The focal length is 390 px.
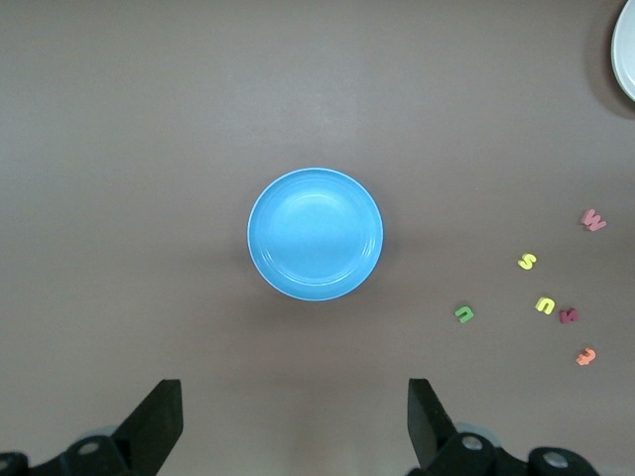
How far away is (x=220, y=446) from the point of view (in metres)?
0.649

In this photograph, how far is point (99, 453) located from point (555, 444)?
788mm

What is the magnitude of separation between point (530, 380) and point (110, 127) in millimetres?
769

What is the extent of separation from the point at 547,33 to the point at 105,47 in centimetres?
61.7

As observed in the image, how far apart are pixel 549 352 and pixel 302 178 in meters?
0.493

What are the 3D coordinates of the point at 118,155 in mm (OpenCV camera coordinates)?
(-294, -127, 556)

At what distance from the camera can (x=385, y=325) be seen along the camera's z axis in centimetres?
61.3

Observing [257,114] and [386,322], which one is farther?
[386,322]

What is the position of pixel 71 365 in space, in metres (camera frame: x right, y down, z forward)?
(-0.402, 0.199, 0.616)

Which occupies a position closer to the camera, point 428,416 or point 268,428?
point 428,416

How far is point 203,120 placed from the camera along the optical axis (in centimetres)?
54.9

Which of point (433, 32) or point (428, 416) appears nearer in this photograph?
point (428, 416)

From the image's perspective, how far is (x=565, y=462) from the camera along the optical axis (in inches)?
3.65

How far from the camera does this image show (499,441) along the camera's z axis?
65.8 cm

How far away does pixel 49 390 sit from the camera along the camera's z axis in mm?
624

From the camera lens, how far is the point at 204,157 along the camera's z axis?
559mm

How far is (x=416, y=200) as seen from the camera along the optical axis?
57.6 cm

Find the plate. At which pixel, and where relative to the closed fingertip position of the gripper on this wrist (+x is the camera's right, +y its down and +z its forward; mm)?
(316, 234), offset (4, -74, 415)
